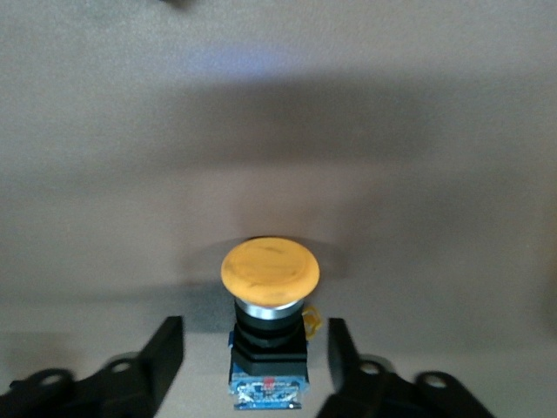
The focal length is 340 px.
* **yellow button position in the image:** column 269, row 330
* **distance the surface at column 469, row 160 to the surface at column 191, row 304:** 5.4 inches
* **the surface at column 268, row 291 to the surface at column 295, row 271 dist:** 0.5 inches
